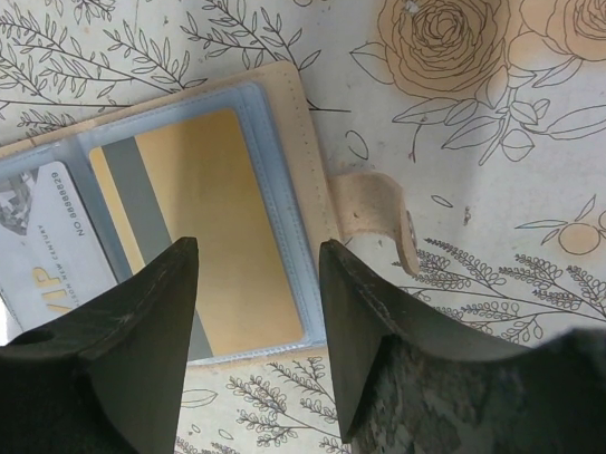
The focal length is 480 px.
tool tip to the white credit card at (37,244) along axis = 1.8 centimetres.
required lateral move for the white credit card at (37,244) = Left.
